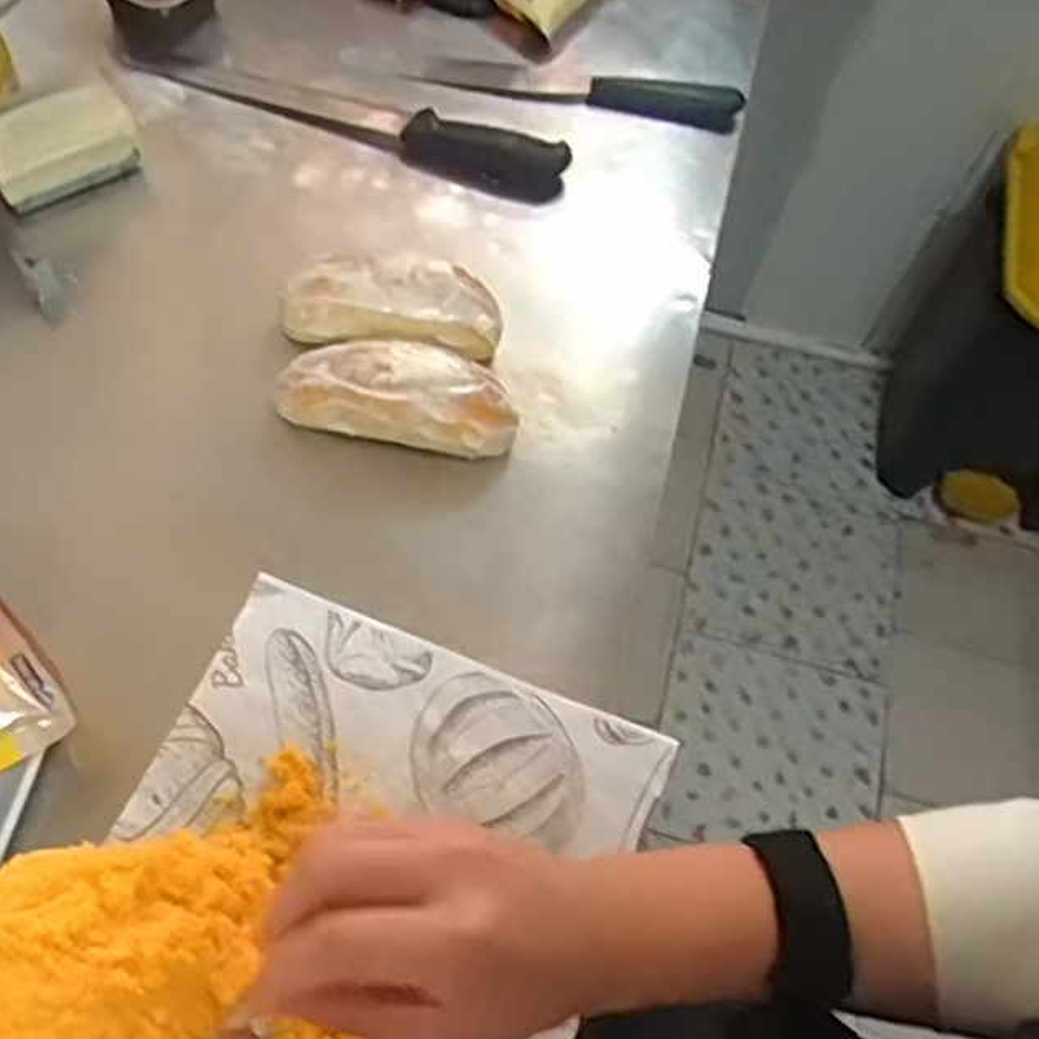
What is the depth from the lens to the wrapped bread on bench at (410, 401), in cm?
64.1
